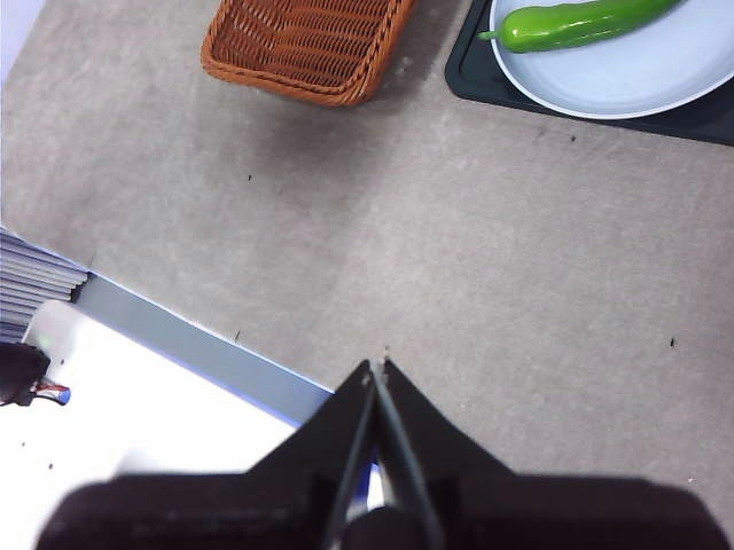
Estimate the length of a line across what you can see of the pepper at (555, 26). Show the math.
Real size ≈ 13.2 cm
Edges: (479, 33), (657, 17)
Apparent size = sqrt((657 - 479)^2 + (33 - 17)^2) = 179 px
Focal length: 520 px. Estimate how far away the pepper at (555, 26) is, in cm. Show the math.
Distance = focal length * real size / apparent size = 520 * 13.2 / 179 = 38.3 cm
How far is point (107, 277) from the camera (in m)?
0.558
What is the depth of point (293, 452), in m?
0.085
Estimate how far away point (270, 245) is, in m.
0.488
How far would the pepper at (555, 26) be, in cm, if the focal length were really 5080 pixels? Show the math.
Distance = focal length * real size / apparent size = 5080 * 13.2 / 179 = 374.6 cm
